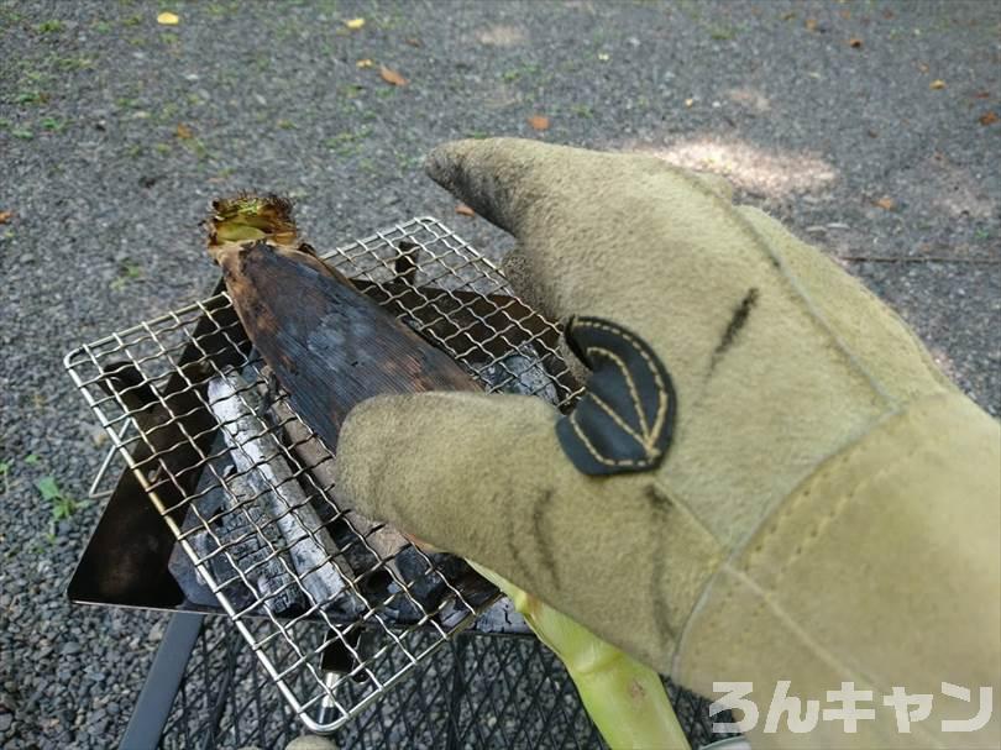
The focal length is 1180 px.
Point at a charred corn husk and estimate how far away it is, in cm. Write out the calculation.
Pixel: (315, 319)
Edges: (211, 218), (417, 391)
Apparent size = √((417 − 211)² + (391 − 218)²) = 269 px
Actual size ≈ 10.9 cm
Depth = focal length × actual size ÷ apparent size = 1180 × 10.9 ÷ 269 = 47.8 cm
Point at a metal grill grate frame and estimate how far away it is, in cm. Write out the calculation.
Pixel: (221, 342)
Edges: (244, 635), (410, 220)
Apparent size = √((410 − 244)² + (635 − 220)²) = 447 px
Actual size ≈ 19.5 cm
Depth = focal length × actual size ÷ apparent size = 1180 × 19.5 ÷ 447 = 51.5 cm
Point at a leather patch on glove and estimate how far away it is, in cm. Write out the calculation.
Pixel: (617, 402)
Edges: (609, 321), (623, 471)
Apparent size = √((623 − 609)² + (471 − 321)²) = 151 px
Actual size ≈ 4.0 cm
Depth = focal length × actual size ÷ apparent size = 1180 × 4.0 ÷ 151 = 31.3 cm
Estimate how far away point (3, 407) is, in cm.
67.2
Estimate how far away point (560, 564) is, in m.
0.32
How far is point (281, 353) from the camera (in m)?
0.48
